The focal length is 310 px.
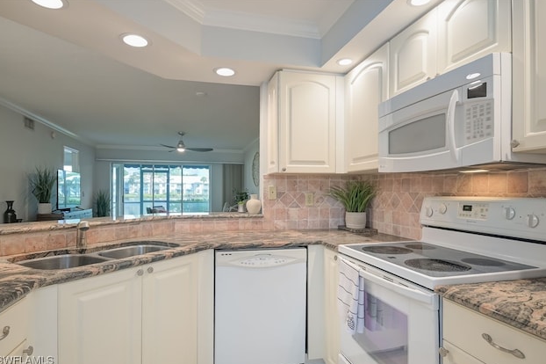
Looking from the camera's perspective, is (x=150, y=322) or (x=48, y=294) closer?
(x=48, y=294)

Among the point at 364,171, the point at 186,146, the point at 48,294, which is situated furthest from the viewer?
the point at 186,146

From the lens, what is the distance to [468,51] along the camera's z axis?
4.38 ft

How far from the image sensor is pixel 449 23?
57.0 inches

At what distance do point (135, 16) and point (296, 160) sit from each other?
53.3 inches

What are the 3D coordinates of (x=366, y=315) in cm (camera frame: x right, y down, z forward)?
(47, 67, 155)

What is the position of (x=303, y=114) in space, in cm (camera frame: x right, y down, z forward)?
(23, -52, 237)

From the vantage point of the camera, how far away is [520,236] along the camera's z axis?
130 cm

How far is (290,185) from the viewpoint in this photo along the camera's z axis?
2.70 meters

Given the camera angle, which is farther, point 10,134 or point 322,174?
point 10,134

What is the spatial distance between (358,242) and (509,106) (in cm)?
116

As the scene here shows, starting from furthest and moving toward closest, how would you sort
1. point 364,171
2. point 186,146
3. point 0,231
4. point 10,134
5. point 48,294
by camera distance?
1. point 186,146
2. point 10,134
3. point 364,171
4. point 0,231
5. point 48,294

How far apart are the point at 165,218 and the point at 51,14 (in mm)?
1469

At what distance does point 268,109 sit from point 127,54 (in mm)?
1118

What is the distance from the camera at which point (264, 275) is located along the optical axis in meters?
2.05

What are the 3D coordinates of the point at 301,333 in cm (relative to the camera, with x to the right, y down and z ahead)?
(19, 104, 210)

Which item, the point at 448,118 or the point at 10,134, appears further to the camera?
the point at 10,134

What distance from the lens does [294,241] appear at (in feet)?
6.83

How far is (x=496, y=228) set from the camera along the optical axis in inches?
55.2

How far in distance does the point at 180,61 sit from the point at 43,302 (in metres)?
1.62

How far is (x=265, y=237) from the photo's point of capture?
7.32ft

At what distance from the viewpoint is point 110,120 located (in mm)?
5358

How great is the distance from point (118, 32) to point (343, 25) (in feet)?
4.40
